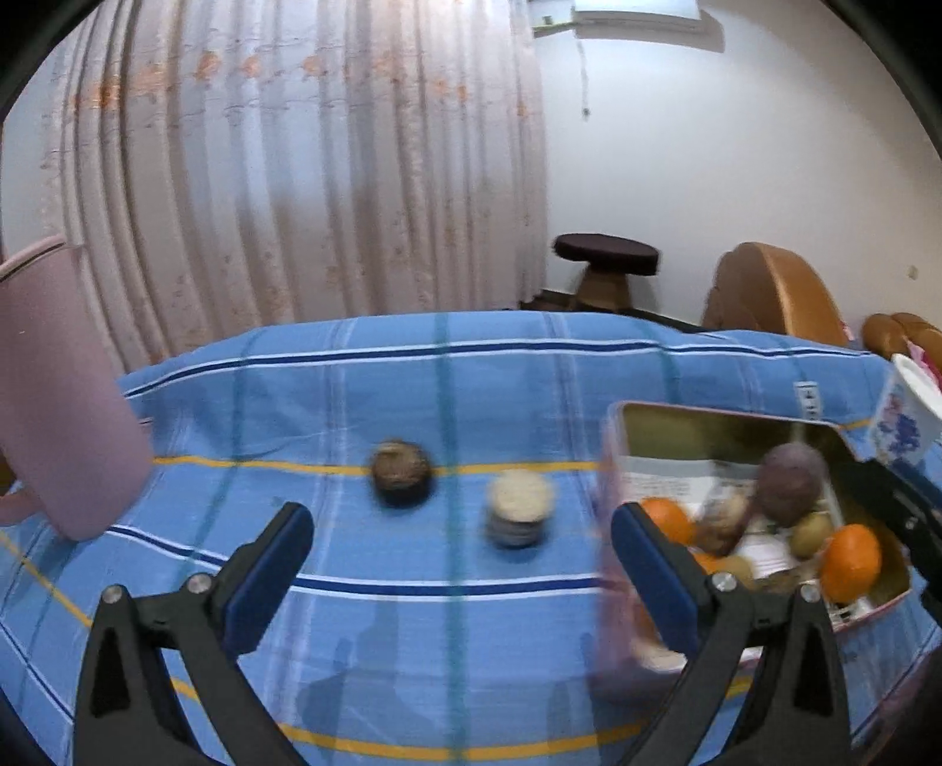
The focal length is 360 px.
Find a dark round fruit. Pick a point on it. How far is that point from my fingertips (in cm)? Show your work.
Where the fingertips would meet: at (459, 497), depth ≈ 13.1 cm
Dark round fruit: at (400, 466), depth ≈ 19.6 cm
Ahead = object depth - fingertip depth = 19.6 - 13.1 = 6.5 cm
Right of the fingertips ≈ -3.3 cm
Down from the fingertips ≈ 0.0 cm
Distance = sqrt(ahead^2 + right^2 + down^2) = sqrt(6.5^2 + (-3.3)^2 + 0.0^2) = 7.3 cm
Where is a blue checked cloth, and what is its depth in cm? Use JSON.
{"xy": [413, 639], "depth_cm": 13.4}
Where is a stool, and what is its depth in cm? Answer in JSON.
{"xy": [610, 256], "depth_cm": 160.1}
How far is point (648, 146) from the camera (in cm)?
156.9
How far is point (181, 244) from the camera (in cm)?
58.3
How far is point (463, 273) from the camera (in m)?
1.615
